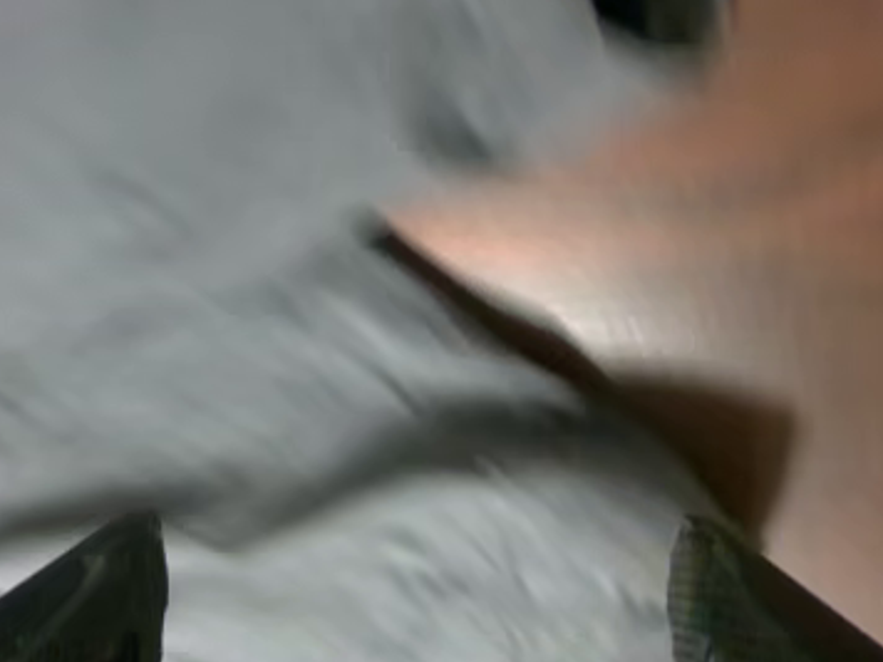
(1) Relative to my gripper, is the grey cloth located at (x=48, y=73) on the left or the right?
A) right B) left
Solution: B
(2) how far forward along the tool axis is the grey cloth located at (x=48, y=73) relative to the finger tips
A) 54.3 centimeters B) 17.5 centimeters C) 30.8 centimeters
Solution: B
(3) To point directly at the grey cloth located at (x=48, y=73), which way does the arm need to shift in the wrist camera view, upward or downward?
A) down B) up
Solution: B
